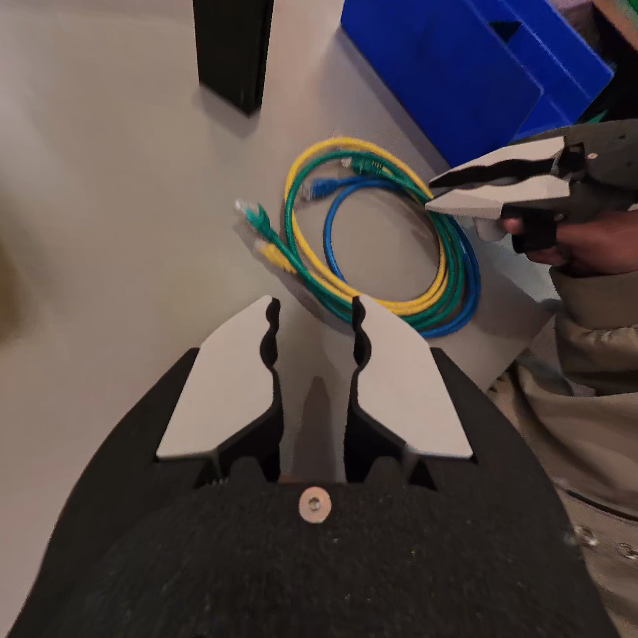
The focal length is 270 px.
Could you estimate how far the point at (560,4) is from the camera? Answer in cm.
128.2 centimeters
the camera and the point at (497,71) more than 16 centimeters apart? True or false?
true
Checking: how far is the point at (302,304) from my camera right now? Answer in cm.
20.9 centimeters
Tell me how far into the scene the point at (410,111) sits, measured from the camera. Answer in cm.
33.8 centimeters
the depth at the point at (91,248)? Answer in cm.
17.4 centimeters
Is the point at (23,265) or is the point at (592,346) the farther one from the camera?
the point at (592,346)
